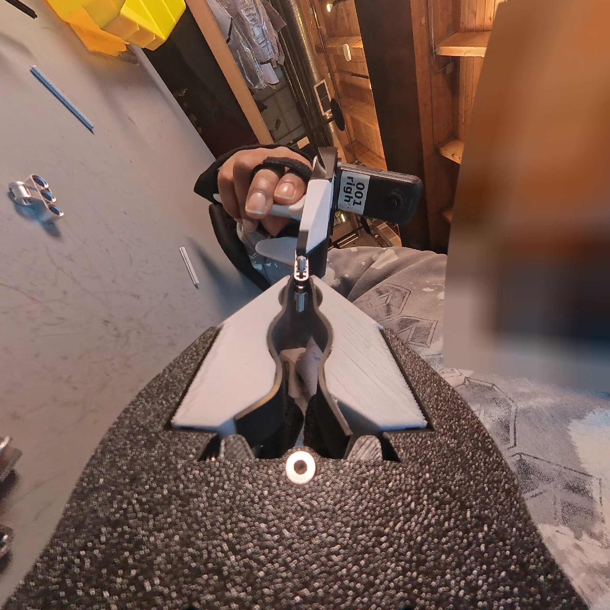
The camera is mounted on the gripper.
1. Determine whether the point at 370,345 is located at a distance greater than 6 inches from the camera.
no
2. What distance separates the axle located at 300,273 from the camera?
5.4 inches
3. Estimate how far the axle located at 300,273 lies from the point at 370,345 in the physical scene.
2.5 inches
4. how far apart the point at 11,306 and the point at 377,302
13.9 inches
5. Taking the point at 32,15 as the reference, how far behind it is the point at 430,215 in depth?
184.2 inches
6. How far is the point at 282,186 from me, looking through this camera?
7.1 inches
